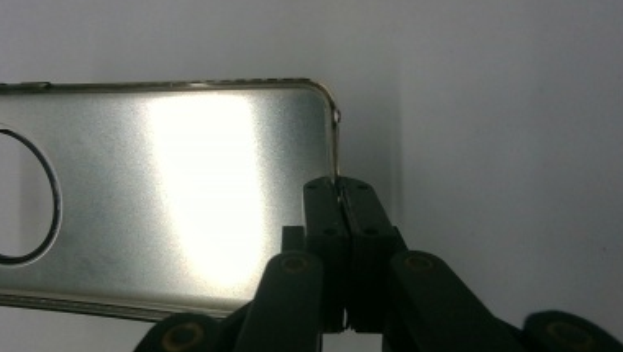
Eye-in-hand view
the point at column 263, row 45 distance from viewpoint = 16 cm
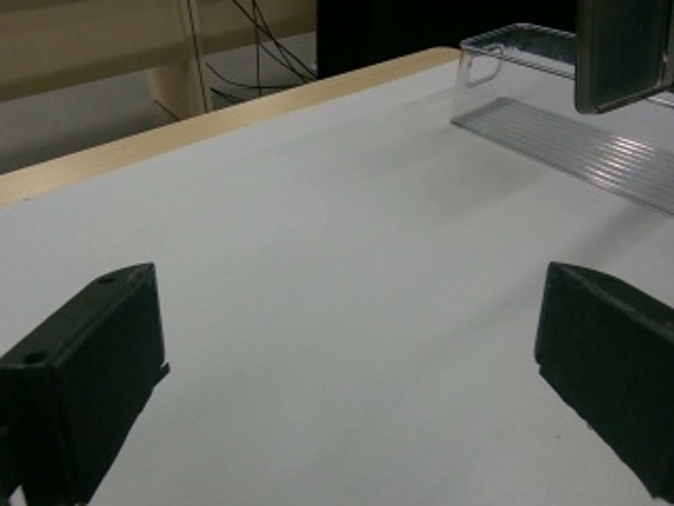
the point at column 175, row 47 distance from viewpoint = 159 cm
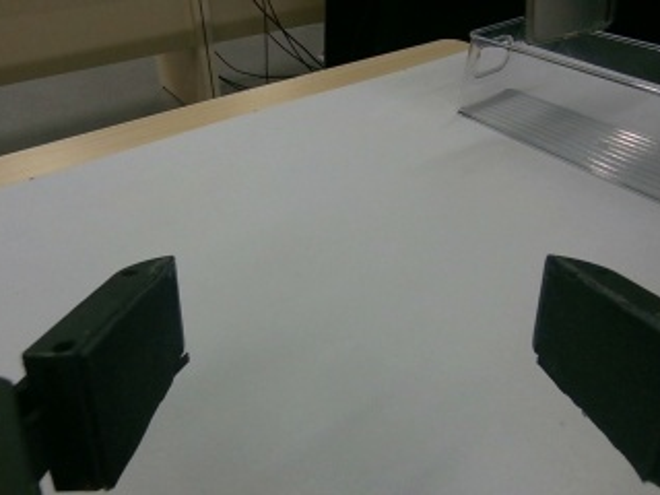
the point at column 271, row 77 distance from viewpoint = 208 cm
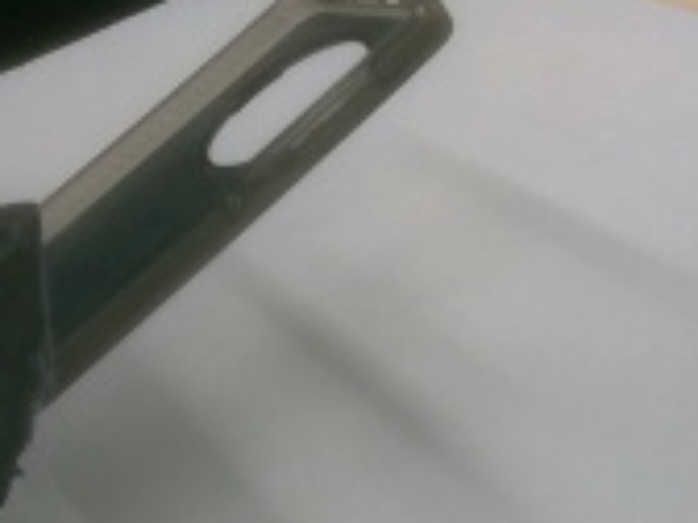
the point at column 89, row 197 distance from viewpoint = 23 cm
